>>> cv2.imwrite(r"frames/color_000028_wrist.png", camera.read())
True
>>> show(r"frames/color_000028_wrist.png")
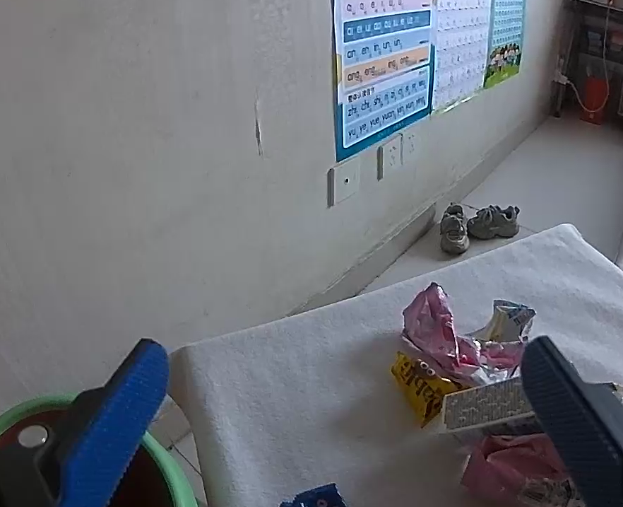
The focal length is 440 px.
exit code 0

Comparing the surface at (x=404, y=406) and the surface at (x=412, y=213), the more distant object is the surface at (x=412, y=213).
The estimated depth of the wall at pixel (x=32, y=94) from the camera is 393 mm.
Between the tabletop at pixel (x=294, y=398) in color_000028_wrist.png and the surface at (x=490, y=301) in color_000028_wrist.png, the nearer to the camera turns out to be the tabletop at pixel (x=294, y=398) in color_000028_wrist.png.
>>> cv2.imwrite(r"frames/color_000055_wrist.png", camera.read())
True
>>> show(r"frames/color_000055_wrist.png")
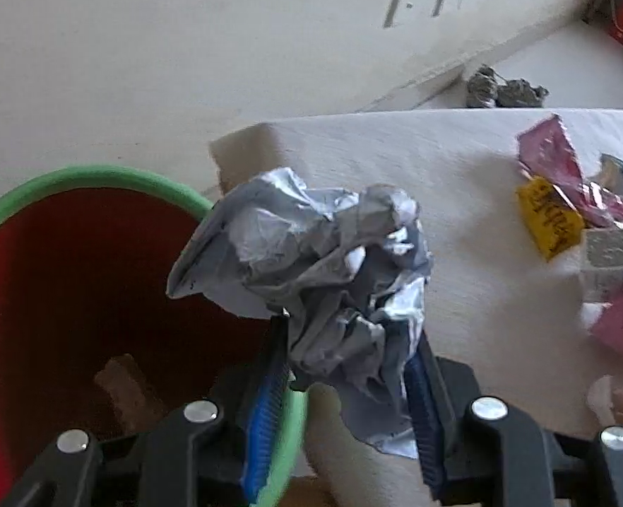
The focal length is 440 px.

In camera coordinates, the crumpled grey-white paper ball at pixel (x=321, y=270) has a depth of 97 mm.
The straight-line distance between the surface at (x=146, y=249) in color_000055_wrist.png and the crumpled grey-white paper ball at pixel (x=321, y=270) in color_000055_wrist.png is 227 mm.
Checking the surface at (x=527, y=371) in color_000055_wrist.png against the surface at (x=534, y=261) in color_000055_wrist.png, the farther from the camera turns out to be the surface at (x=534, y=261) in color_000055_wrist.png.
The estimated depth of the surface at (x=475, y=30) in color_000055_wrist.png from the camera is 1030 mm.
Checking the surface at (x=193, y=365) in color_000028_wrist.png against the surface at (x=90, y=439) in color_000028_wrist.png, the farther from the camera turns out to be the surface at (x=193, y=365) in color_000028_wrist.png.
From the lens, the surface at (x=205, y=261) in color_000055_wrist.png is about 114 mm away.
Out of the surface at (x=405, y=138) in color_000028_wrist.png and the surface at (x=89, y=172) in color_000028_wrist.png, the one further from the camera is the surface at (x=405, y=138) in color_000028_wrist.png.
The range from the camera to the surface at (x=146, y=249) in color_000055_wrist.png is 290 mm.
